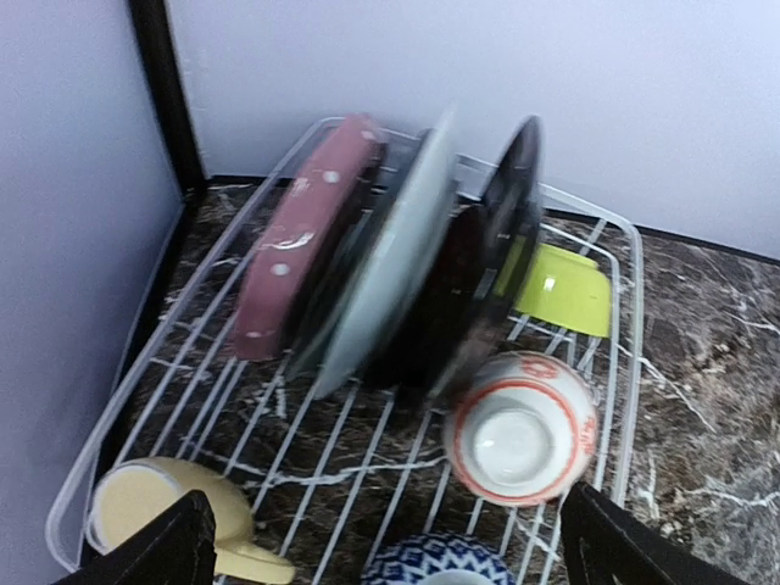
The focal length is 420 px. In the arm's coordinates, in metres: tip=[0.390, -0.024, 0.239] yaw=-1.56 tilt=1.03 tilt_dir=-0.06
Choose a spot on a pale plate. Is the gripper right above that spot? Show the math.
Pale plate: at (390, 261)
Where the gripper would land: (356, 538)
Offset right in the picture ~ 0.007 m
Offset up in the picture ~ 0.105 m
Picture right, in the arm's axes = (cos(yaw), sin(yaw)) = (cos(-1.56), sin(-1.56)) = (0.011, -1.000)
Picture up, in the arm's axes = (-sin(yaw), cos(yaw)) = (1.000, 0.011)
Move = offset right * picture right + offset up * picture up = 0.007 * (0.011, -1.000) + 0.105 * (1.000, 0.011) = (0.105, -0.006) m
Goal = tip + move = (0.390, -0.024) + (0.105, -0.006) = (0.495, -0.030) m
Distance to move = sqrt(0.105**2 + (-0.006)**2) = 0.105 m
Lined up (within 0.02 m)? 0.105 >= 0.02, so no
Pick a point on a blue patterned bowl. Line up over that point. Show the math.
Blue patterned bowl: at (439, 564)
Where the gripper would land: (356, 538)
Offset right in the picture ~ 0.049 m
Offset up in the picture ~ -0.021 m
Picture right, in the arm's axes = (cos(yaw), sin(yaw)) = (cos(-1.56), sin(-1.56)) = (0.011, -1.000)
Picture up, in the arm's axes = (-sin(yaw), cos(yaw)) = (1.000, 0.011)
Move = offset right * picture right + offset up * picture up = 0.049 * (0.011, -1.000) + (-0.021) * (1.000, 0.011) = (-0.020, -0.049) m
Goal = tip + move = (0.390, -0.024) + (-0.020, -0.049) = (0.370, -0.073) m
Distance to move = sqrt((-0.020)**2 + (-0.049)**2) = 0.053 m
Lined up before moving (within 0.02 m)? 0.053 >= 0.02, so no
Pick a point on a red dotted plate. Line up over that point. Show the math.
Red dotted plate: at (299, 238)
Where the gripper would land: (356, 538)
Offset right in the picture ~ -0.037 m
Offset up in the picture ~ 0.132 m
Picture right, in the arm's axes = (cos(yaw), sin(yaw)) = (cos(-1.56), sin(-1.56)) = (0.011, -1.000)
Picture up, in the arm's axes = (-sin(yaw), cos(yaw)) = (1.000, 0.011)
Move = offset right * picture right + offset up * picture up = -0.037 * (0.011, -1.000) + 0.132 * (1.000, 0.011) = (0.132, 0.038) m
Goal = tip + move = (0.390, -0.024) + (0.132, 0.038) = (0.522, 0.014) m
Distance to move = sqrt(0.132**2 + 0.038**2) = 0.137 m
Lined up before moving (within 0.02 m)? 0.137 >= 0.02, so no
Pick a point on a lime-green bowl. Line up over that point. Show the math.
Lime-green bowl: at (563, 291)
Where the gripper would land: (356, 538)
Offset right in the picture ~ 0.138 m
Offset up in the picture ~ 0.148 m
Picture right, in the arm's axes = (cos(yaw), sin(yaw)) = (cos(-1.56), sin(-1.56)) = (0.011, -1.000)
Picture up, in the arm's axes = (-sin(yaw), cos(yaw)) = (1.000, 0.011)
Move = offset right * picture right + offset up * picture up = 0.138 * (0.011, -1.000) + 0.148 * (1.000, 0.011) = (0.150, -0.136) m
Goal = tip + move = (0.390, -0.024) + (0.150, -0.136) = (0.540, -0.160) m
Distance to move = sqrt(0.150**2 + (-0.136)**2) = 0.202 m
Lined up before moving (within 0.02 m)? 0.202 >= 0.02, so no
